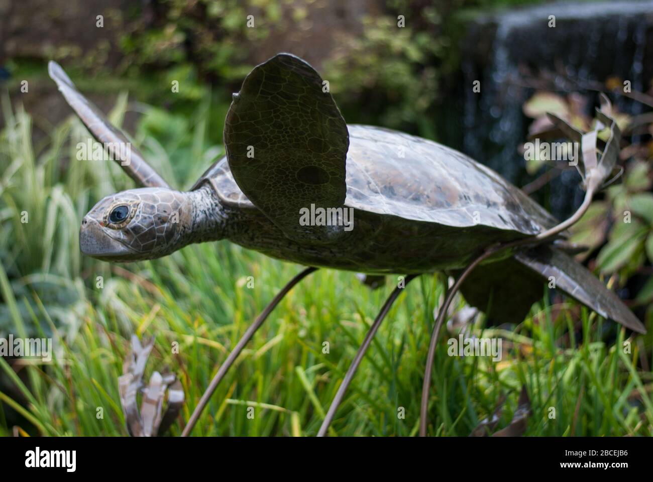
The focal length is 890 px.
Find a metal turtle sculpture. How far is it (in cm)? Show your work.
Pixel: (337, 204)
Endpoints: (58, 86), (643, 328)
Apparent span = sqrt((643 - 58)**2 + (328 - 86)**2) = 633 px
True span ~ 70.0 cm
Distance from the camera = focal length * true span / apparent span = 890 * 70.0 / 633 = 98.4 cm
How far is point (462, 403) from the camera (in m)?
1.307
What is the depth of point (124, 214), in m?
0.918
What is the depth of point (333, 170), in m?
0.878
